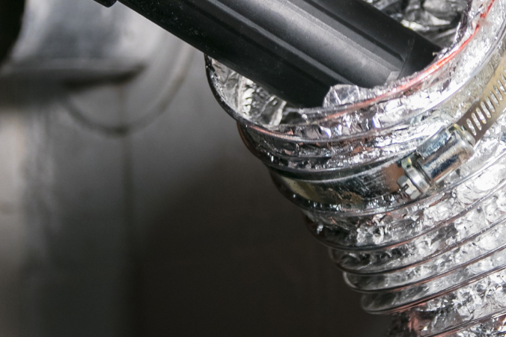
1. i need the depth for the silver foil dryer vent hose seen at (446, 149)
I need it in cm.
34.3 centimetres
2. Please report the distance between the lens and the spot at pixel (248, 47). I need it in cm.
35.8 centimetres
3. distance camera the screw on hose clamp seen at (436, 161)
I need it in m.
0.344 metres
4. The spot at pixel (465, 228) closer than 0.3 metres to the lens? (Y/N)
N
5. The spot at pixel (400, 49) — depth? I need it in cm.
37.7 centimetres
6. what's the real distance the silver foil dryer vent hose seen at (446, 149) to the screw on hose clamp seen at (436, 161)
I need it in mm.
5 millimetres
